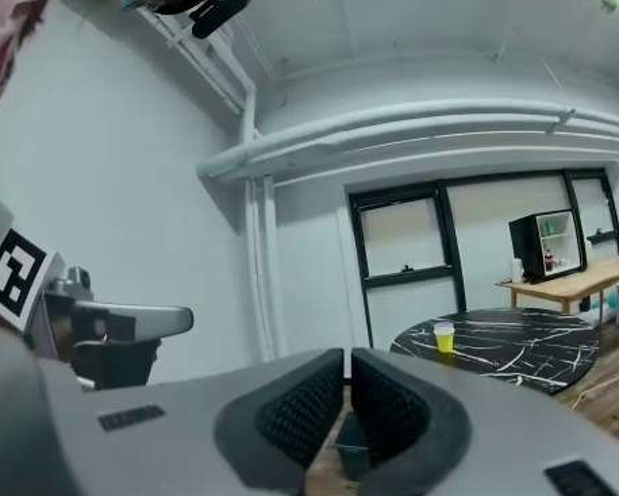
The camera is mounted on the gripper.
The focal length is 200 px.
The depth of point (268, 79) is 1.86 m.
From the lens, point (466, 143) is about 1.37 m away.
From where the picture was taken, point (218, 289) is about 1.71 m away.
